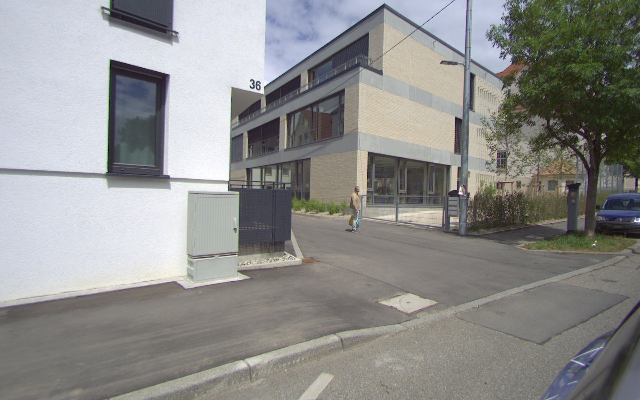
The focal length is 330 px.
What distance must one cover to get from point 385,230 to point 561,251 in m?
5.45

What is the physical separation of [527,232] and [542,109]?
498 centimetres

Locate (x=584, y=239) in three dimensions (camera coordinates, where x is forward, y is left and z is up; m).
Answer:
(10.13, -8.24, -1.27)

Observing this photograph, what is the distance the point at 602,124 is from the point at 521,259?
587 cm

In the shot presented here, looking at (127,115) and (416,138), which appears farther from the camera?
(416,138)

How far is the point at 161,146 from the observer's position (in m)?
5.33

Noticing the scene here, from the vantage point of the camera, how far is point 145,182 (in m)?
5.07

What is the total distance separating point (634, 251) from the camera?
29.9ft

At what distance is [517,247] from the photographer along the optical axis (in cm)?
943

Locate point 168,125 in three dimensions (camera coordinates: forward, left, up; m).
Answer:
(5.26, 2.34, 1.08)

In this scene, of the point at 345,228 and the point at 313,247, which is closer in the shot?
the point at 313,247

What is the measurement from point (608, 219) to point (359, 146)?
36.6 ft

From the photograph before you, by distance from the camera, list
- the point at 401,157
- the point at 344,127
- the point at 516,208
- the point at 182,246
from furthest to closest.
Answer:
the point at 401,157
the point at 344,127
the point at 516,208
the point at 182,246

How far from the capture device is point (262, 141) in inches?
1171

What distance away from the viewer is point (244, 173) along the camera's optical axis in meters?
32.8

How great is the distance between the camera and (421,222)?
50.4 ft

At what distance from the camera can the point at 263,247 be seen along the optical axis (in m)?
6.56

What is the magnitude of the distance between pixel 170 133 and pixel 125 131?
656mm

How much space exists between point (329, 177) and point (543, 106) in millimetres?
12053

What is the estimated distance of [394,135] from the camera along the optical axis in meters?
19.7

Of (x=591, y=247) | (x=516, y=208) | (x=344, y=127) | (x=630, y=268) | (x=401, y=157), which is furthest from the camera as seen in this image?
(x=401, y=157)

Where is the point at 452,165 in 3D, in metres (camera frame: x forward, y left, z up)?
(24.25, -10.04, 2.18)
